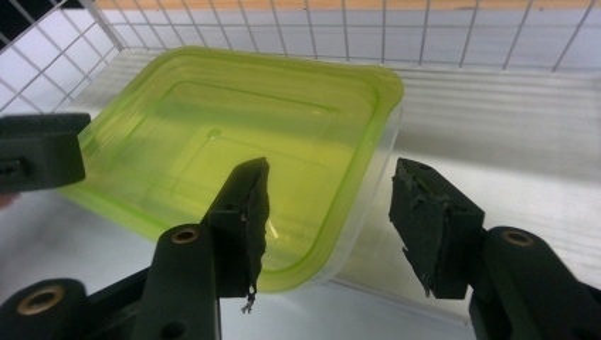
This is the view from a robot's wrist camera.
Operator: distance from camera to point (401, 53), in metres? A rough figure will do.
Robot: Its depth is about 0.22 metres.
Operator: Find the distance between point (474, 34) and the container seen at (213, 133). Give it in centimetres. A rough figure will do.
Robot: Around 20 centimetres.
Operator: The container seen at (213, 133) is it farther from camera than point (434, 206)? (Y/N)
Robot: Y
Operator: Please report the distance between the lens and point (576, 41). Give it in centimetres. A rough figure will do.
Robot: Maybe 20 centimetres.
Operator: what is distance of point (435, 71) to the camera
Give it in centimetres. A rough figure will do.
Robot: The camera is 21 centimetres from point (435, 71).
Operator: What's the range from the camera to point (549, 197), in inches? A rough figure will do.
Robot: The camera is 6 inches from point (549, 197).
